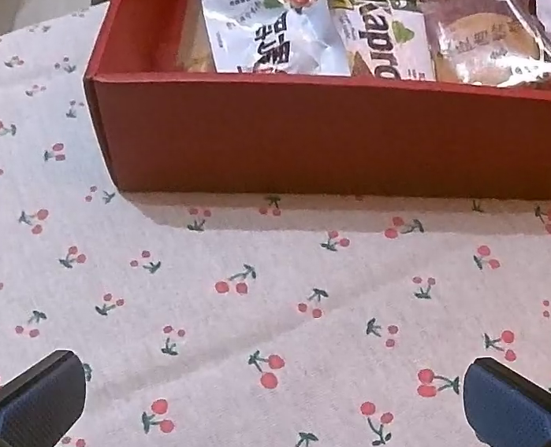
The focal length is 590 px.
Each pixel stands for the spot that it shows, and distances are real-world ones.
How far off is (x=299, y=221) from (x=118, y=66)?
0.106 metres

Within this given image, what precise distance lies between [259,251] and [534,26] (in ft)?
0.540

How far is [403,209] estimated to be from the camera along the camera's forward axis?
271 mm

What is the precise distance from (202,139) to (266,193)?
0.045 m

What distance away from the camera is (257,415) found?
211 millimetres

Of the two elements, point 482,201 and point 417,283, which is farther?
point 482,201

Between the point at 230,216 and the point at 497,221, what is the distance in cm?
12.6

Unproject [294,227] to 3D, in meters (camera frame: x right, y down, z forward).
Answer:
(0.008, 0.002, 0.263)

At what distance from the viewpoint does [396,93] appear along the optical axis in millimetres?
221

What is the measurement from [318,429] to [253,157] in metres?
0.116

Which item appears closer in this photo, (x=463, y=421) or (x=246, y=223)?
(x=463, y=421)

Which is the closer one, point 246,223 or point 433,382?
point 433,382

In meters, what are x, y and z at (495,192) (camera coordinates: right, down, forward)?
(0.107, -0.015, 0.273)

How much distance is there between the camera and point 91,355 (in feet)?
0.727

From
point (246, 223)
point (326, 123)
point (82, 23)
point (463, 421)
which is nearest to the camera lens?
point (463, 421)

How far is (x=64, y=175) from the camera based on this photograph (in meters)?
0.277

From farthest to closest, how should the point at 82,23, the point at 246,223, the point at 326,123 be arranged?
the point at 82,23
the point at 246,223
the point at 326,123

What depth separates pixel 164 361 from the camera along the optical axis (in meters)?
0.222

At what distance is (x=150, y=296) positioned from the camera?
0.785ft

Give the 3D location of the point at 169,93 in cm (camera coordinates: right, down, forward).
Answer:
(-4.1, -5.0, 22.1)

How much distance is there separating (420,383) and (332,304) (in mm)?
49

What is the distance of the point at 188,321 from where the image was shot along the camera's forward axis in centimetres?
23.3

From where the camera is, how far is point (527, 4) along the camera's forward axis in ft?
0.867
